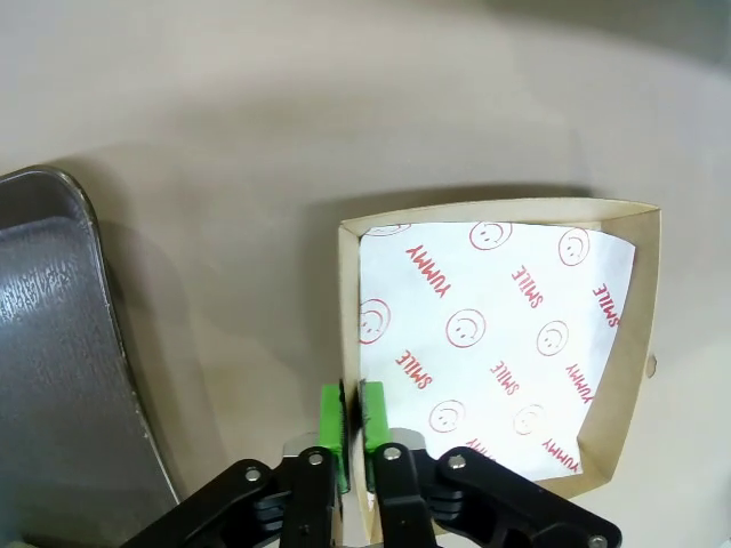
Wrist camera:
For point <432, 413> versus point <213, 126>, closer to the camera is point <213, 126>.
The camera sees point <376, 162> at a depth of 153 mm.
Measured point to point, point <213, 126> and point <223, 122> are 4 mm apart.
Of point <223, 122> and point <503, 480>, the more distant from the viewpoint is point <223, 122>.
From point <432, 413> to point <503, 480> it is 94 mm.
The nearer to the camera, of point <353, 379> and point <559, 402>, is point <353, 379>.
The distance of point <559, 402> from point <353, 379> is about 112 mm.
